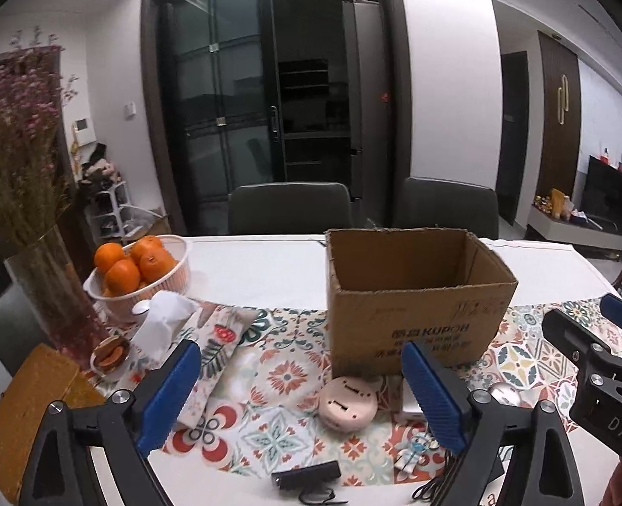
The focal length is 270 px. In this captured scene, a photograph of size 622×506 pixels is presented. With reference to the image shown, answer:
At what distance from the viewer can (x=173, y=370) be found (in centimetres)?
8.1

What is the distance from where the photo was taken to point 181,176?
1.58m

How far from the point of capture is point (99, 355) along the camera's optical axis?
1.020 ft

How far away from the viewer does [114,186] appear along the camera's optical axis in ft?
4.45

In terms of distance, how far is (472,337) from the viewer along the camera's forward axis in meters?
0.28

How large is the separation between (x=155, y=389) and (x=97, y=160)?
2.02 metres

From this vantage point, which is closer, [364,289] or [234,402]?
[234,402]

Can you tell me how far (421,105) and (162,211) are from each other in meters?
1.72

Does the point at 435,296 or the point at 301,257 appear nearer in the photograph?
the point at 435,296

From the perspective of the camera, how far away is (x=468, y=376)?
11.75 inches

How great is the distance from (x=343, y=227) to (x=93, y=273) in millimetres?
658

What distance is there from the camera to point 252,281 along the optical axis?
1.740 feet

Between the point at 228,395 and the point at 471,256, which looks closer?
the point at 228,395

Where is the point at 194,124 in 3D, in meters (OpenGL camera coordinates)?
(-0.714, 0.810, -1.400)

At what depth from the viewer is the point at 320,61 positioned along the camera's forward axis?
1305mm

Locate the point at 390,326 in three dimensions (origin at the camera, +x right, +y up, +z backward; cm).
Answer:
(8.5, -7.7, -26.6)

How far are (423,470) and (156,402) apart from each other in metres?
0.29

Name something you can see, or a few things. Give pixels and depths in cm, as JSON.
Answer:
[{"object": "open cardboard box", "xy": [416, 304], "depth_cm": 25.0}, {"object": "pink round disc", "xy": [348, 403], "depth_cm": 25.7}, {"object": "tissue pack", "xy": [162, 321], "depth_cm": 28.1}, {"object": "small black bar", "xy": [306, 475], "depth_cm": 19.1}]
